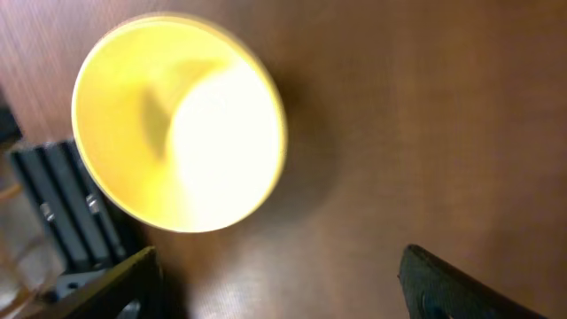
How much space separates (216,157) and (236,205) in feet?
0.147

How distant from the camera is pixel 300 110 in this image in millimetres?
192

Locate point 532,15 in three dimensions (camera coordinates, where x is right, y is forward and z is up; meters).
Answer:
(0.140, 0.161, 0.082)

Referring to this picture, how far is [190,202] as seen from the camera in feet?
0.627

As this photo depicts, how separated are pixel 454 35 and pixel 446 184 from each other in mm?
96

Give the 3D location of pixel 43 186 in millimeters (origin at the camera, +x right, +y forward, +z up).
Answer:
(-180, 213, -19)

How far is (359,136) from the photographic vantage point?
193 mm

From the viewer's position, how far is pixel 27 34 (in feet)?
0.639

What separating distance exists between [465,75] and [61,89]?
273 millimetres

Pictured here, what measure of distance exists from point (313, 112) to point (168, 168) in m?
0.109

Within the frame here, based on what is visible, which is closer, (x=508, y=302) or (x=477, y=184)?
(x=508, y=302)

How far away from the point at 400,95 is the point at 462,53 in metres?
0.042

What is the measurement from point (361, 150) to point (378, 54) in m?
0.062

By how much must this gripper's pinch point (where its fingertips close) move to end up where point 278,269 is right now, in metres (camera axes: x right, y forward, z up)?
(-0.004, 0.139, -0.055)

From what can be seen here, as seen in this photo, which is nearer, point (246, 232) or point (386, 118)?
point (386, 118)

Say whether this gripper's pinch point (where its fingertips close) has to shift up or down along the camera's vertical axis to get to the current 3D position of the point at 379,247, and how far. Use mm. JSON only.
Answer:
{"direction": "down", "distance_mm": 32}

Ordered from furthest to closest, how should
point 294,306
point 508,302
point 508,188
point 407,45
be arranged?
point 294,306, point 508,188, point 407,45, point 508,302

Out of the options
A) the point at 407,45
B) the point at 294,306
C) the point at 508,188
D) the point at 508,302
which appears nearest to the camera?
the point at 508,302

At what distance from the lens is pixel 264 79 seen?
184 mm

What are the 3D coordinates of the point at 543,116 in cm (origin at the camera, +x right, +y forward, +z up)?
(16.1, 17.7, 2.7)

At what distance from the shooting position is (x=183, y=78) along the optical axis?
191mm

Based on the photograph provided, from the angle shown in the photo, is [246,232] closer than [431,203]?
No

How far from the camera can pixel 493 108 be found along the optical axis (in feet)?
0.585

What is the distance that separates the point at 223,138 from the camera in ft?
0.664

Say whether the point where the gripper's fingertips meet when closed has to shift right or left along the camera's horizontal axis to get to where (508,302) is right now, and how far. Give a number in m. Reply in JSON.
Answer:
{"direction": "right", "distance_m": 0.048}

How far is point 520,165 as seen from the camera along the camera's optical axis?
18.8 centimetres

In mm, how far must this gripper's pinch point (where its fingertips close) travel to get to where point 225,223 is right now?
82
